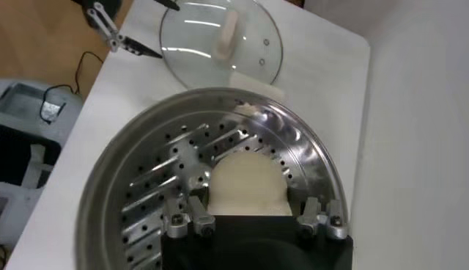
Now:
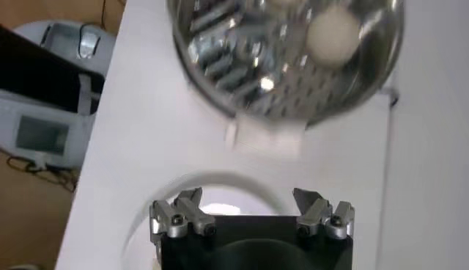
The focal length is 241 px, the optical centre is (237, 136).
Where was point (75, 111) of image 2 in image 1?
[19, 183]
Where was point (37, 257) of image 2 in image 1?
out of view
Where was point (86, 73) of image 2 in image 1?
[41, 143]
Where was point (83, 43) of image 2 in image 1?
[47, 105]
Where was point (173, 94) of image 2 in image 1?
hidden
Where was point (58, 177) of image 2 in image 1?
out of view
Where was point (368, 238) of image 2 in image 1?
out of view
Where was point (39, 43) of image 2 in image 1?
out of view
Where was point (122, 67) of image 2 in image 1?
[55, 201]
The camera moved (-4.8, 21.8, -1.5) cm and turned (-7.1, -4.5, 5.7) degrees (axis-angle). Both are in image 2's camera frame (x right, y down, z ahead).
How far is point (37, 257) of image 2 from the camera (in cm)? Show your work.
Same point in image 1: out of view, so can't triangulate
Estimated depth ~ 107.9 cm
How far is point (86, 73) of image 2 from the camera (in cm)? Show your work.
Same point in image 1: (41, 143)
Lens distortion: small
Without the rotation = (41, 143) rotated by (7.1, 4.5, -5.7) degrees = (71, 131)
Shift in y = 131 - 73 = 58 px
Pixels from centre = 131 - 136 = -5 px
Depth = (focal length * move down - pixels from centre * move ahead) / shift = (241 * 21.8 - (-5) * (-1.5)) / 58 = (5253.8 - 7.5) / 58 = 5246.3 / 58 = 90.5 cm
